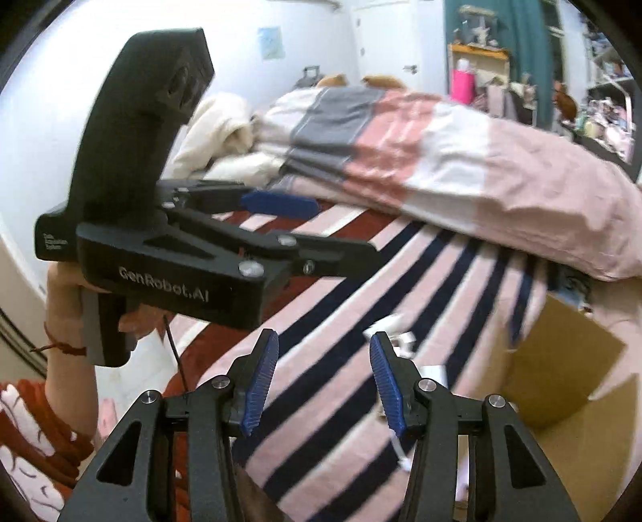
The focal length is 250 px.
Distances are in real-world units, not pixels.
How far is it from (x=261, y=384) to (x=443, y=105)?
0.731 metres

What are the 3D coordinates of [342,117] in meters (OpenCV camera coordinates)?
(0.059, -0.426, 0.575)

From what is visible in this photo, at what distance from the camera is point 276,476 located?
208 mm

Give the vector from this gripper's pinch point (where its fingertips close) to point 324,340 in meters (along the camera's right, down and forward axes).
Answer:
(0.003, 0.057, 0.211)

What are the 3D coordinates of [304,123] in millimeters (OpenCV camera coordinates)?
(-48, -424, 609)

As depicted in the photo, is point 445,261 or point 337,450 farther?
point 445,261

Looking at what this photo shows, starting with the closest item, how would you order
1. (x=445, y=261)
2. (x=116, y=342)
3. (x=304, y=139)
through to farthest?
(x=116, y=342), (x=445, y=261), (x=304, y=139)

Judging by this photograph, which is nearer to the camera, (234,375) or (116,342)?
(234,375)

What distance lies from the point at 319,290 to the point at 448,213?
30.3cm

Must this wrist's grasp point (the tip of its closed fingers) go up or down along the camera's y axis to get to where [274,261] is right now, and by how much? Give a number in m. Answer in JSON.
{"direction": "up", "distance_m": 0.041}

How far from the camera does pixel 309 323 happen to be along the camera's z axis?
36.3 cm

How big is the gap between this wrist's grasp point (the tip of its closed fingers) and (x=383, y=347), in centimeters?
3.9

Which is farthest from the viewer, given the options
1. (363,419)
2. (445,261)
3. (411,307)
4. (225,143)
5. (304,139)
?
(225,143)

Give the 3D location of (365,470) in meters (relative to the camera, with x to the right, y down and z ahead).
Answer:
(0.049, 0.216, 0.206)

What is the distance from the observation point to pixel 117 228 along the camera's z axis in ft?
0.243

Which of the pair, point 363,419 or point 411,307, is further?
point 411,307

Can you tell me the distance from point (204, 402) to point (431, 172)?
0.536m

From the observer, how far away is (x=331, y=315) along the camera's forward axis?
370 mm

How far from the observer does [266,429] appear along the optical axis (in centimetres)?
25.3

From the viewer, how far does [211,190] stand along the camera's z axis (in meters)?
0.150

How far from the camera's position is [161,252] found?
73 millimetres

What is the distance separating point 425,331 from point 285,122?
0.661 metres

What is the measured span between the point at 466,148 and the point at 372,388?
48.7 cm

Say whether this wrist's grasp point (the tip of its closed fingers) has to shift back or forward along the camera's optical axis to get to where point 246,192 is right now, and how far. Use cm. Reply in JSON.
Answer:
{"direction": "forward", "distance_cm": 4.2}

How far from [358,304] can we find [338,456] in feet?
0.740

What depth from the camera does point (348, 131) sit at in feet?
1.819

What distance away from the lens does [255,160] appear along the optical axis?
2.089 feet
